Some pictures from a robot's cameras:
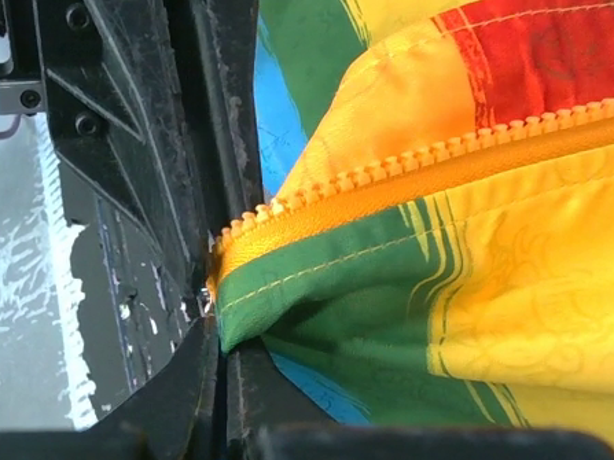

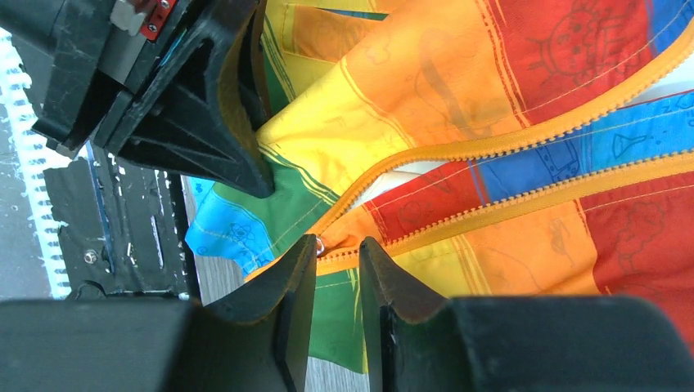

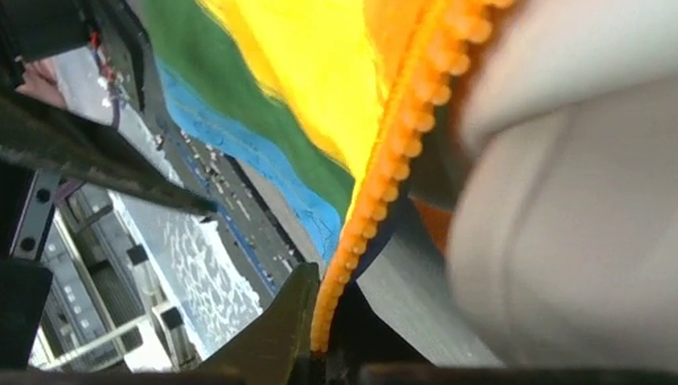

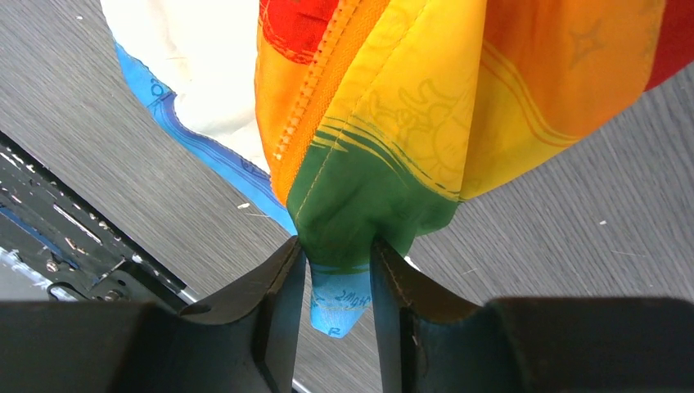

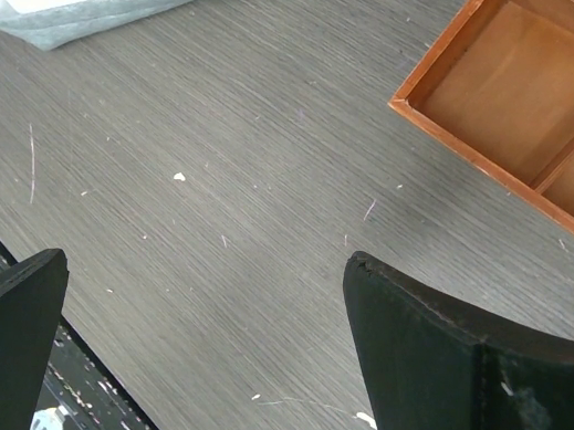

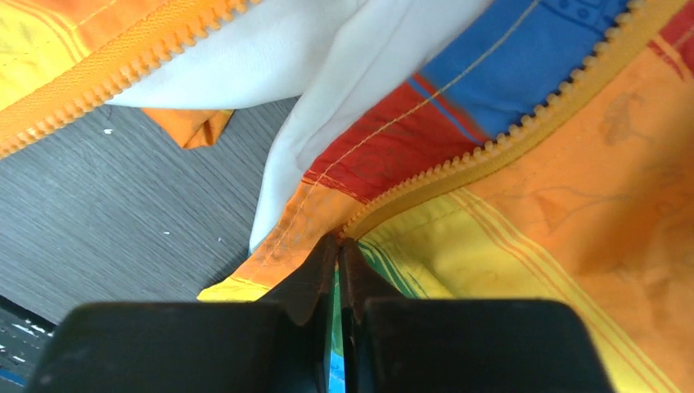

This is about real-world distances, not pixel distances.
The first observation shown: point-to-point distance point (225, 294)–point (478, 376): 58 millimeters.
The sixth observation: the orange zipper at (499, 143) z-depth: 103 millimeters.
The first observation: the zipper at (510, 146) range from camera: 123 millimeters.
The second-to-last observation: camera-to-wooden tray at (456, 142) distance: 274 millimeters.
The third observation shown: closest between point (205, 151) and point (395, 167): Point (395, 167).
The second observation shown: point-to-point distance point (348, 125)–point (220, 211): 95 millimeters.
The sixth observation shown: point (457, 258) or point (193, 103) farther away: Point (457, 258).
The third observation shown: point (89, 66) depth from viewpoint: 570 millimeters.
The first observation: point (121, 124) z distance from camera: 143 millimeters.
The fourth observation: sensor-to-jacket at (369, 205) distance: 117 millimeters.
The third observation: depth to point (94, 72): 548 millimeters.
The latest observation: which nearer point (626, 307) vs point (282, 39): Point (282, 39).
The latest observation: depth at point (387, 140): 112 millimeters.
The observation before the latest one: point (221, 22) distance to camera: 363 millimeters.
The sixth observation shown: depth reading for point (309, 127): 106 millimeters.
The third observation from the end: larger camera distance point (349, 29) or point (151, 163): Point (151, 163).
